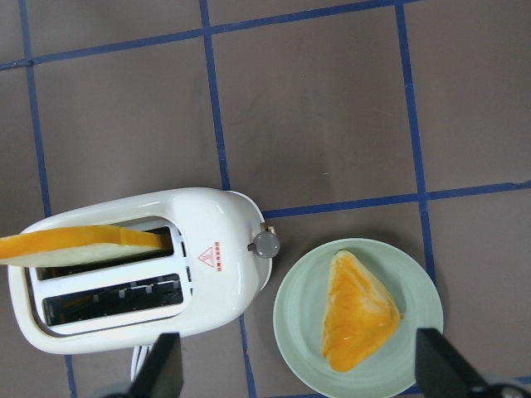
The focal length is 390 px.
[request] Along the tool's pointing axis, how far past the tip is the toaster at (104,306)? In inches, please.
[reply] Still 8.6in.
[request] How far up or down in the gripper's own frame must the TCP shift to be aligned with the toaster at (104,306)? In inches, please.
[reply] Move 2.9in down.
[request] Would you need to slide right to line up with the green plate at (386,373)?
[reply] Yes
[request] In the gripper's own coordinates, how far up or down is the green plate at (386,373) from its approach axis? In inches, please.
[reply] Move the gripper 7.5in down.
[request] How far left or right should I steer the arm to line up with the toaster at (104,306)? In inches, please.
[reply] Probably 6.9in to the left.
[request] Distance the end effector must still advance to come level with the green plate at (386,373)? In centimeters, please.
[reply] Looks like 29.3cm.
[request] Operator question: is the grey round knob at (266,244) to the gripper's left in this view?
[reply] Yes
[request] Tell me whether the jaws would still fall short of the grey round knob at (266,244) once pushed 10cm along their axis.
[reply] Yes
